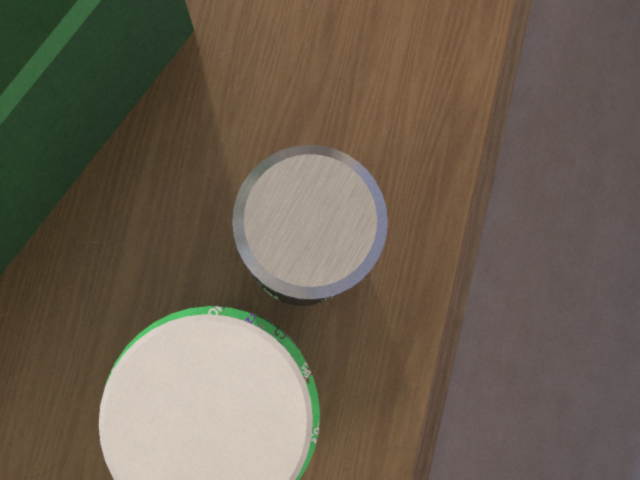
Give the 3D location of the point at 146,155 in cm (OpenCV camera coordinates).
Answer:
(-8.4, -4.1, 44.2)

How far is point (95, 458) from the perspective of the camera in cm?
42.8

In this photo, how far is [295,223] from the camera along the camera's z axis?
307 mm

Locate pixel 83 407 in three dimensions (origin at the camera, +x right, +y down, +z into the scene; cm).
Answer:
(-11.1, 7.9, 43.0)

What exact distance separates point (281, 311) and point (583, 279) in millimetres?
489

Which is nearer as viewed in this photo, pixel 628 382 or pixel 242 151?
pixel 242 151

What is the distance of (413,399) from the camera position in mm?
436

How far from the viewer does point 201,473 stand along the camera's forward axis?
0.297 meters

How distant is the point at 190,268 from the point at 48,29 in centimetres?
13.5

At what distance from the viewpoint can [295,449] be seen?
29.9 centimetres

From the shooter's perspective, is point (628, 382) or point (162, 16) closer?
point (162, 16)

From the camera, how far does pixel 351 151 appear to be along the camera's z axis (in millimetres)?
446

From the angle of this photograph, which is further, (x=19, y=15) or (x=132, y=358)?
(x=19, y=15)

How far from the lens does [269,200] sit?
307 mm

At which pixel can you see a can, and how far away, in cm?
(309, 224), 30.7 cm

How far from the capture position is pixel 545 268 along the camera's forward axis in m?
0.988

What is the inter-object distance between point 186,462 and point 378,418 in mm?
155

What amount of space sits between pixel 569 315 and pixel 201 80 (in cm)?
53.4
